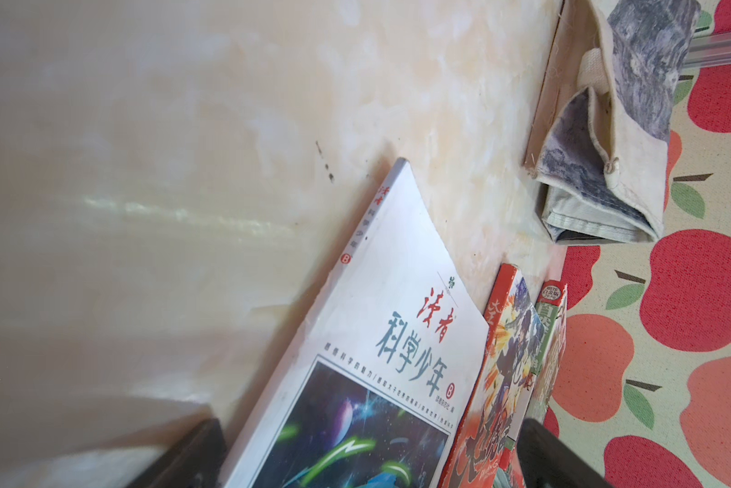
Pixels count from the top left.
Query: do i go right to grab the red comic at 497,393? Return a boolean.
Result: True
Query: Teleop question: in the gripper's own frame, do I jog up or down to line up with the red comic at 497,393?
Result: Move down.
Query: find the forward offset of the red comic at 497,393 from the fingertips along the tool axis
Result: 14.5 cm along the approach axis.
